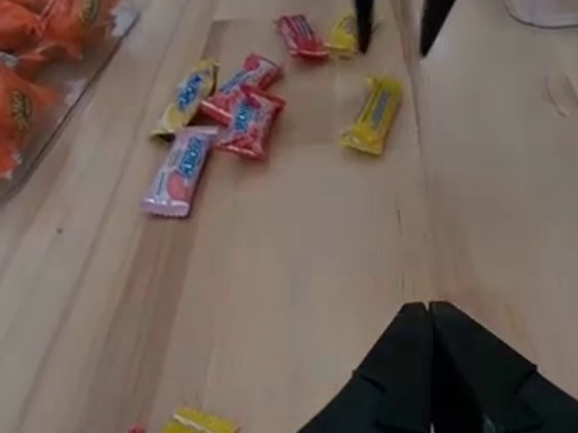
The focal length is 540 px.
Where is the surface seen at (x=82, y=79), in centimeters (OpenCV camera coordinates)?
(-13.1, -8.8, 37.3)

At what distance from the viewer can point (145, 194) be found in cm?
29.2

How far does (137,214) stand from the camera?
0.929ft

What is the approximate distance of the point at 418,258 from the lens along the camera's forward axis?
23.0 cm

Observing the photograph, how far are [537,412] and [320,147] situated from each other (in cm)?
24.2

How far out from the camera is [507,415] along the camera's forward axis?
0.193 feet

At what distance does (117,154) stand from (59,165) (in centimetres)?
3.2

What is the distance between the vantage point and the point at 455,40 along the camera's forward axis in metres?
0.343

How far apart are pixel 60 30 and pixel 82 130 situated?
7.1 cm

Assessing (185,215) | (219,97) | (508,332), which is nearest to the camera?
(508,332)

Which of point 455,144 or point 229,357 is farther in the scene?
point 455,144

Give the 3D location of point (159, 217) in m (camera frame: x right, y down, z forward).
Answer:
(-0.063, 0.001, 0.278)

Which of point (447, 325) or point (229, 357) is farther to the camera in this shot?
point (229, 357)

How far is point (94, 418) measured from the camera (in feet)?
0.689

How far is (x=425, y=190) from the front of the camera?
0.257m

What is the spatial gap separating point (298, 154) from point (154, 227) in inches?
3.24

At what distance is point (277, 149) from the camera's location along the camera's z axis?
0.299 m

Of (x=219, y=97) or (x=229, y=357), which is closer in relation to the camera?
(x=229, y=357)

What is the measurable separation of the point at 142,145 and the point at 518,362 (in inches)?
11.09

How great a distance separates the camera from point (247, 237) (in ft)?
0.846

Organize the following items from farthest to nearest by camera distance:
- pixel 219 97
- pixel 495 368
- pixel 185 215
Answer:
pixel 219 97 → pixel 185 215 → pixel 495 368

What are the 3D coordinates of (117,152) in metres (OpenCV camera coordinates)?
(-0.095, -0.036, 0.322)

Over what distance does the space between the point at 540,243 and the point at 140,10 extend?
360 millimetres
